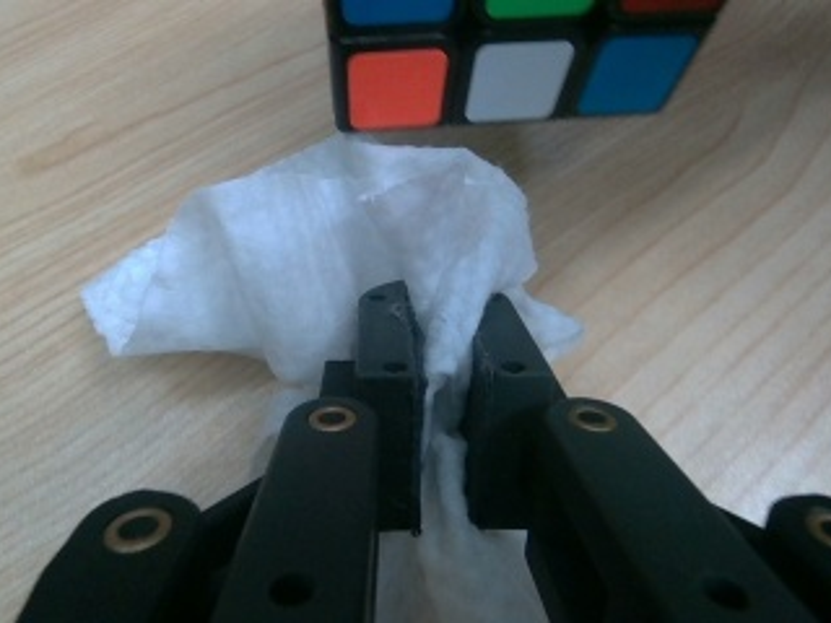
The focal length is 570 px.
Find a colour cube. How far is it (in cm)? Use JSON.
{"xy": [440, 61], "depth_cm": 8.6}
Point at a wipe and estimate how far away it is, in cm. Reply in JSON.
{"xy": [302, 268], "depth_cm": 8.6}
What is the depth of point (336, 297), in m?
0.09
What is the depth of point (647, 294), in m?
0.12
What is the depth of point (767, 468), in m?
0.10
